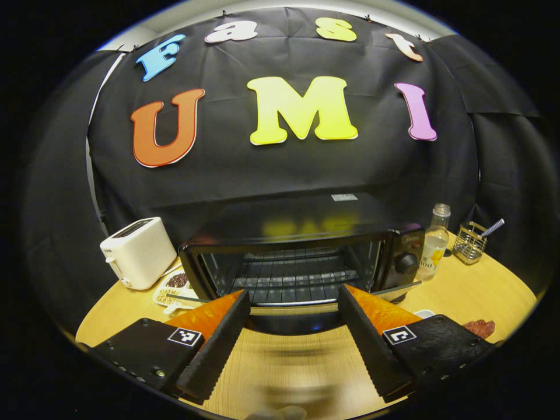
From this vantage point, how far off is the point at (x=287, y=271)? 13.6 inches
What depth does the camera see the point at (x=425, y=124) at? 17.3 inches
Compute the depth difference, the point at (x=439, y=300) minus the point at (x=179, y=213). -12.0 inches
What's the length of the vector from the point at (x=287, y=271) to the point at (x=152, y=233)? 14.7 inches
